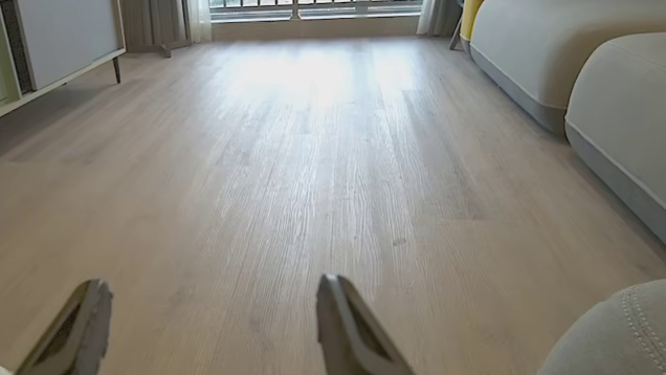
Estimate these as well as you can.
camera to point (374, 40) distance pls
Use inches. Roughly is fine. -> 136
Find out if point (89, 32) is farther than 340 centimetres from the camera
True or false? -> false
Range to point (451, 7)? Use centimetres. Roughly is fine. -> 345
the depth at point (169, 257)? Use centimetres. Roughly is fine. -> 110
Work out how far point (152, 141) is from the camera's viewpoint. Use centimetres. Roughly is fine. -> 175
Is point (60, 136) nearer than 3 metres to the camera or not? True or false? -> true
